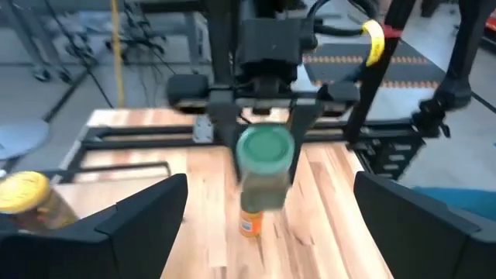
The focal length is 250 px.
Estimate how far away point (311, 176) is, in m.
0.633
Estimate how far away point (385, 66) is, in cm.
57.5
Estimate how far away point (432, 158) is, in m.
1.750
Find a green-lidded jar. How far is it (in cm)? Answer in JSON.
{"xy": [266, 142], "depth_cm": 20.4}
